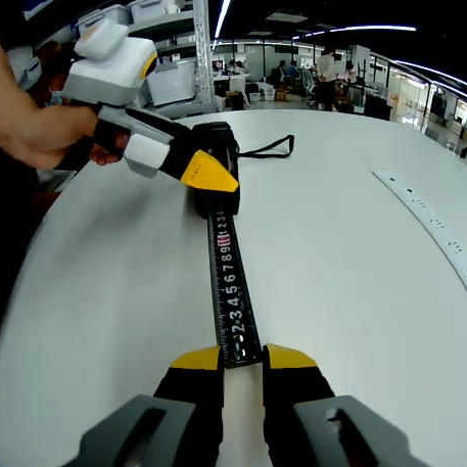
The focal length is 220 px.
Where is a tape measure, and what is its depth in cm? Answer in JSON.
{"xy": [238, 341], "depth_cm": 11.4}
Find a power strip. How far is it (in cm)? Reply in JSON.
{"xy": [407, 196], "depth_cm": 24.3}
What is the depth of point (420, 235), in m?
0.19
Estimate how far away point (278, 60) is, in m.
4.16
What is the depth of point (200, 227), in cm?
20.9
